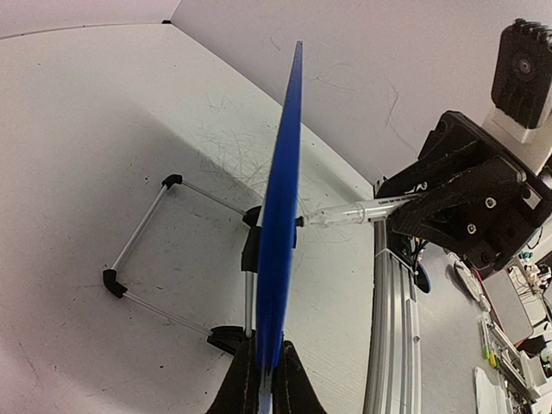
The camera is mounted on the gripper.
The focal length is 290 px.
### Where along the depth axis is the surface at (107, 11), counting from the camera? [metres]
0.481

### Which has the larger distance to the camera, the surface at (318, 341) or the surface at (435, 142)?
surface at (318, 341)

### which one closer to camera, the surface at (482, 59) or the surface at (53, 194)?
surface at (53, 194)

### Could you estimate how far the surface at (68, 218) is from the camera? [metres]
0.218

